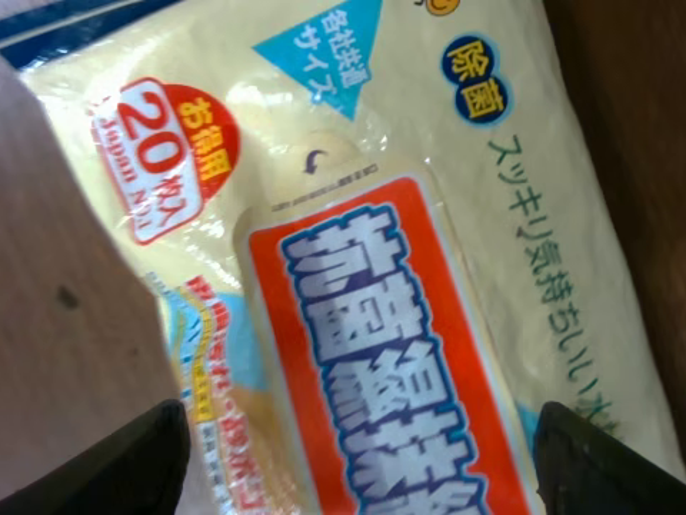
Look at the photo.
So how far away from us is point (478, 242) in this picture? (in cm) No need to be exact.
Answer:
About 10 centimetres
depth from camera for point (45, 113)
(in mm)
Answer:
About 147 millimetres
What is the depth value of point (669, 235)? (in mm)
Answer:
About 122 millimetres
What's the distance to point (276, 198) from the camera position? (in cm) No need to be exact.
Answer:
About 10 centimetres
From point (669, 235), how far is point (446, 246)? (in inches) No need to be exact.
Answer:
About 3 inches
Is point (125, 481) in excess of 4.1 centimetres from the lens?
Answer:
Yes
